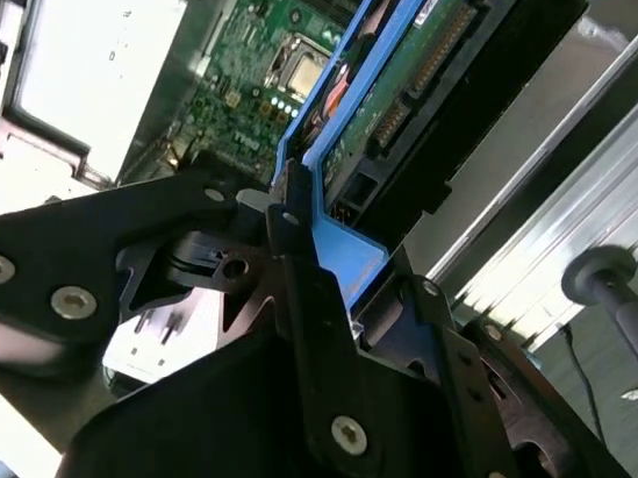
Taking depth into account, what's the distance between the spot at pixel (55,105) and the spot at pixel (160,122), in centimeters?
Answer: 10.2 cm
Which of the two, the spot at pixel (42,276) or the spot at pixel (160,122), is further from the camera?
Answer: the spot at pixel (160,122)
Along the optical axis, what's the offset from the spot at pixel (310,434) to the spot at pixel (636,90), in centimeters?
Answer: 21.2 cm
